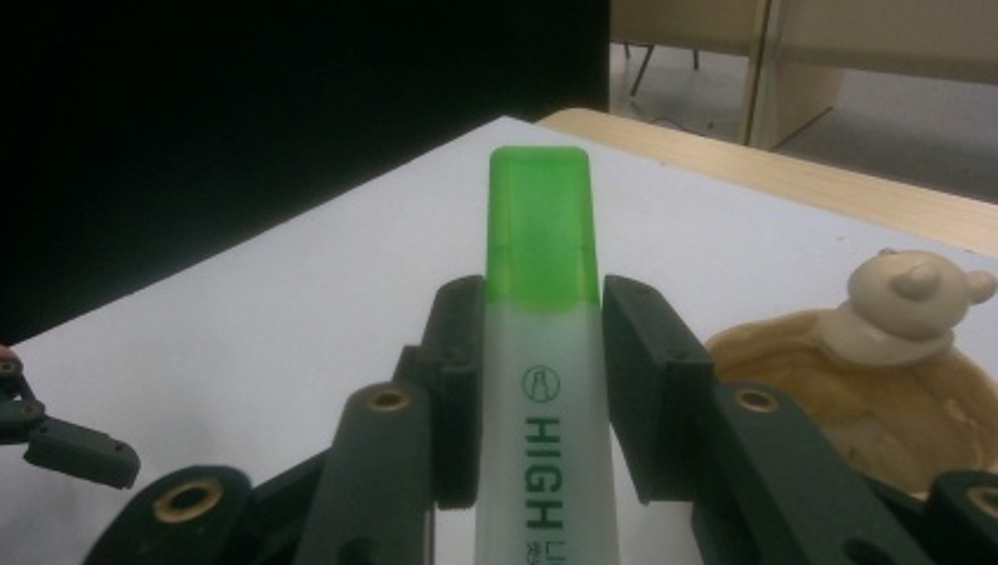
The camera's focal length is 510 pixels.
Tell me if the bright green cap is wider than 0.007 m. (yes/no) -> Yes
